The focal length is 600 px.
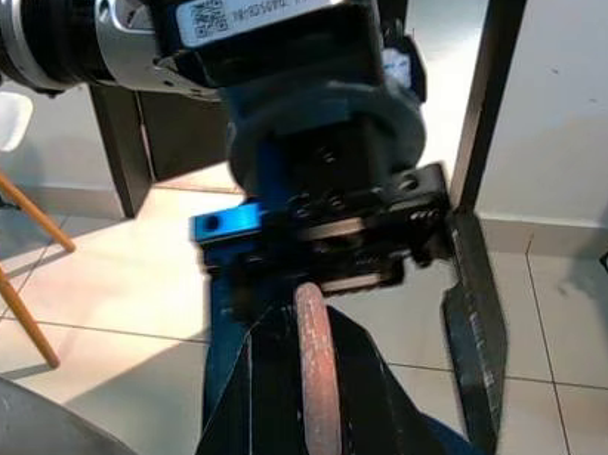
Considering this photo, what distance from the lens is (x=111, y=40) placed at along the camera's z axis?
25.2cm

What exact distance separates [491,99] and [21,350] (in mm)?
996

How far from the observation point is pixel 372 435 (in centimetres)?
7.2

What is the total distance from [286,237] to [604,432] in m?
1.023

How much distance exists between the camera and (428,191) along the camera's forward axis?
157 mm

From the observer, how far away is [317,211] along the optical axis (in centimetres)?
15.7

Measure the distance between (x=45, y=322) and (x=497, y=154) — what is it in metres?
0.940

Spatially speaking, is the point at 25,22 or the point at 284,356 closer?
the point at 284,356

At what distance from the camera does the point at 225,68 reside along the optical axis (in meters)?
0.138

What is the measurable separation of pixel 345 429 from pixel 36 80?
26.2 centimetres

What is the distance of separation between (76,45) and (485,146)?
3.265ft

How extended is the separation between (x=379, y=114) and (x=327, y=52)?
25 millimetres

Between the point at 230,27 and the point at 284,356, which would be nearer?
the point at 284,356

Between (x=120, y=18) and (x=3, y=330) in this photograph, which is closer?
(x=120, y=18)

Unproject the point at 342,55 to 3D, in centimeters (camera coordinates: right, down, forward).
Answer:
(0.8, -4.0, 14.2)

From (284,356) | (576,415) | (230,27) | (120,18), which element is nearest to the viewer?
(284,356)

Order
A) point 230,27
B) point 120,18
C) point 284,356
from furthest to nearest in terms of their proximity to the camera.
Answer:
point 120,18
point 230,27
point 284,356

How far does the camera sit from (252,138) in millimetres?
158

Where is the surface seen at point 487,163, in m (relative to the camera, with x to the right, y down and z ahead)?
(0.342, -0.121, 1.169)

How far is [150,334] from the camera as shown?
1.137 metres

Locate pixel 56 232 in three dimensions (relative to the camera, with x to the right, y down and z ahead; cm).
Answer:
(-54.0, 1.1, 125.5)

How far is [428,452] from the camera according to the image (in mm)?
73

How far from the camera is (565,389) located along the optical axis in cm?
104.4
